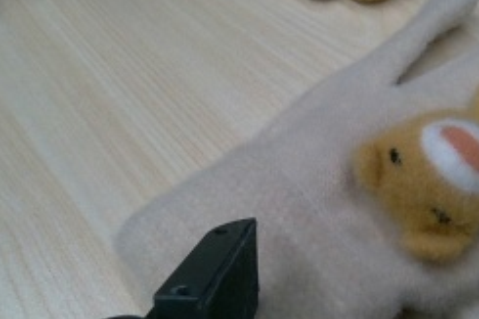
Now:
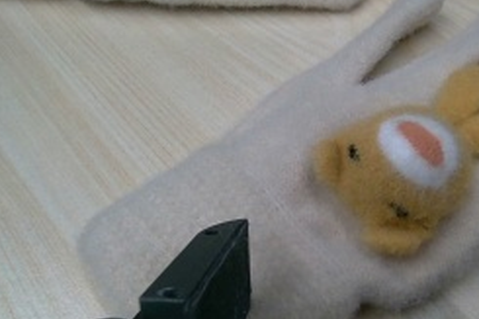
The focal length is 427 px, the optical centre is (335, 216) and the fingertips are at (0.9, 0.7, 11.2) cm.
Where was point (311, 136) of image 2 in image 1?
[349, 138]
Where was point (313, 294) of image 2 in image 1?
[356, 298]
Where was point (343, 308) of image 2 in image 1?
[385, 313]
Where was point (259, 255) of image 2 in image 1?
[299, 258]
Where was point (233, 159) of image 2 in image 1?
[270, 160]
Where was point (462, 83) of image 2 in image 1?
out of view
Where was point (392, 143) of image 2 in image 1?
[436, 148]
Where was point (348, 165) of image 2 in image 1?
[390, 169]
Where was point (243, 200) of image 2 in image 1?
[282, 202]
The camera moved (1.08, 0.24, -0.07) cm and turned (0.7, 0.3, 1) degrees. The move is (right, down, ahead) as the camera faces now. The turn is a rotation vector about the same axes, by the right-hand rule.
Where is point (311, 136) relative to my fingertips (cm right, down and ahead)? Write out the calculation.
Same point in image 1: (349, 138)
Lens distortion: small
Corrected for the turn = (349, 138) rotated by (-0.7, -0.3, -1) degrees = (345, 143)
Shift in x = 345 - 311 = 34 px
Pixels from centre = 345 - 335 = 10 px
Depth = (focal length * move right - pixels from centre * move ahead) / shift = (427 * 1.08 - 10 * (-0.07)) / 34 = (461.16 - (-0.7)) / 34 = 461.86 / 34 = 13.6 cm
Right of the camera = (x - centre x) * depth / focal length = (311 - 335) * 13.6 / 427 = -0.8 cm
Down from the camera = (y - centre y) * depth / focal length = (136 - 216) * 13.6 / 427 = -2.5 cm
From the fingertips = (right, down, depth) - fingertips = (-0.8, -2.5, 13.6) - (0.9, 0.7, 11.2) = (-1.7, -3.2, 2.4) cm
Is that point where the fingertips would close? no
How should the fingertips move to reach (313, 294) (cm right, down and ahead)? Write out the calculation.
Same point in image 1: (356, 298)
Lens distortion: small
Corrected for the turn = (356, 298) rotated by (-0.7, -0.3, -1) degrees = (355, 303)
Shift in x = 355 - 313 = 42 px
Pixels from centre = 355 - 335 = 20 px
Depth = (focal length * move right - pixels from centre * move ahead) / shift = (427 * 1.08 - 20 * (-0.07)) / 42 = (461.16 - (-1.4)) / 42 = 462.56 / 42 = 11.0 cm
Right of the camera = (x - centre x) * depth / focal length = (313 - 335) * 11.0 / 427 = -0.6 cm
Down from the camera = (y - centre y) * depth / focal length = (294 - 216) * 11.0 / 427 = 2.0 cm
From the fingertips = (right, down, depth) - fingertips = (-0.6, 2.0, 11.0) - (0.9, 0.7, 11.2) = (-1.5, 1.3, -0.2) cm
Is that point where the fingertips would close? maybe
